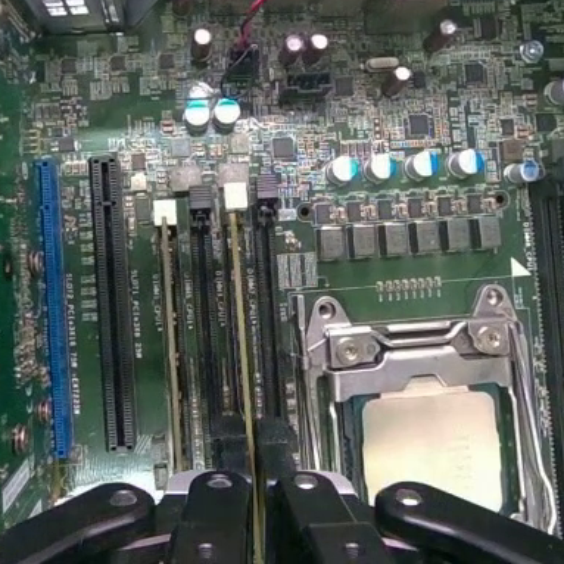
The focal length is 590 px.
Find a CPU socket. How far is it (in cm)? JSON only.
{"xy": [432, 418], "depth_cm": 18.2}
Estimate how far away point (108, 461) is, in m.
0.183
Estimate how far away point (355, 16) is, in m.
0.195
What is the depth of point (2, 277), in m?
0.134
